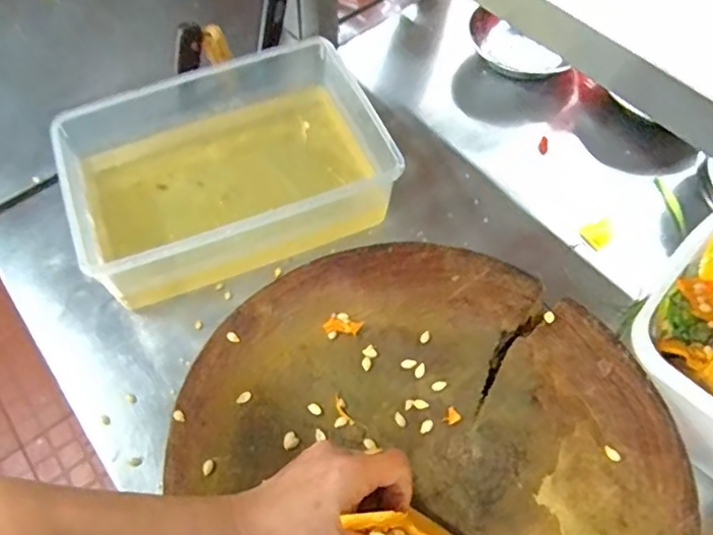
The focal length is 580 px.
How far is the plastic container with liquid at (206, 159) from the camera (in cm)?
66.5
